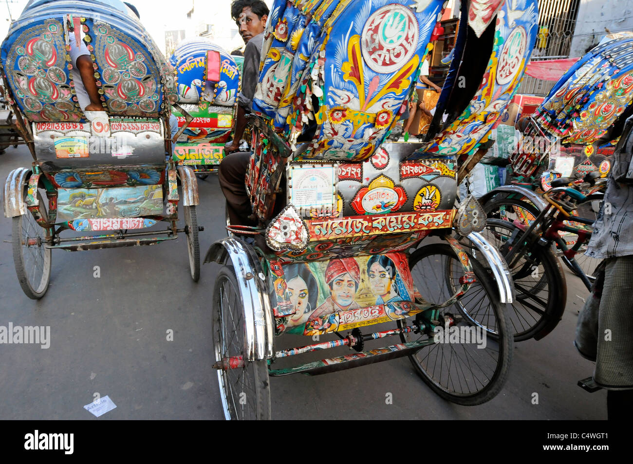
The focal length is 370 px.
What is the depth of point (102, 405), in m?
2.131
